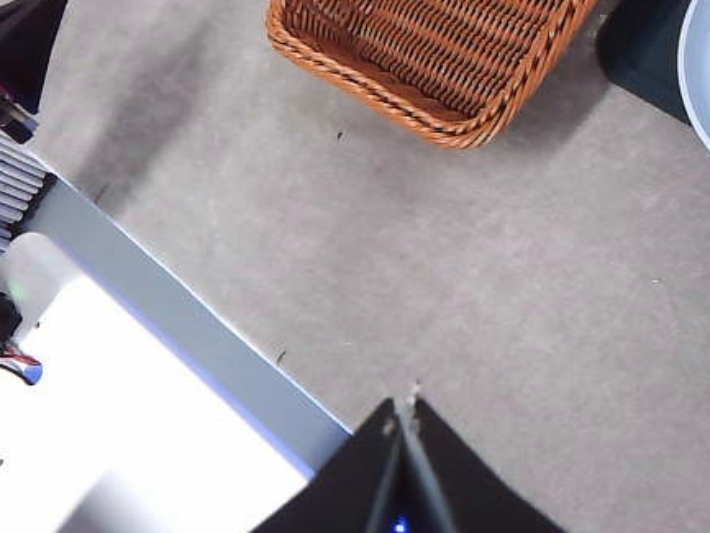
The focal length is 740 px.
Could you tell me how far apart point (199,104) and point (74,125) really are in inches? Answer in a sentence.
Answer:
The Euclidean distance from point (199,104) to point (74,125) measures 4.9 in.
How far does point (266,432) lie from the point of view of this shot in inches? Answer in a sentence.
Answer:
The camera depth at point (266,432) is 19.2 in.
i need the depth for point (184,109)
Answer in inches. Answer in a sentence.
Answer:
Point (184,109) sits 23.0 in from the camera.
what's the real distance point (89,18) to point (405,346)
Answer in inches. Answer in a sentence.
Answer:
The estimated distance from point (405,346) to point (89,18) is 16.7 in.
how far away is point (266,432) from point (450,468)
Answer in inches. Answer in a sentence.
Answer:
distance from point (450,468) to point (266,432) is roughly 15.9 in
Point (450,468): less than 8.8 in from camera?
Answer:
Yes.
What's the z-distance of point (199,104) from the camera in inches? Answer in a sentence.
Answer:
Relative to the camera, point (199,104) sits at a depth of 22.8 in.
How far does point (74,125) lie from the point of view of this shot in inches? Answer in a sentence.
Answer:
The depth of point (74,125) is 24.9 in.
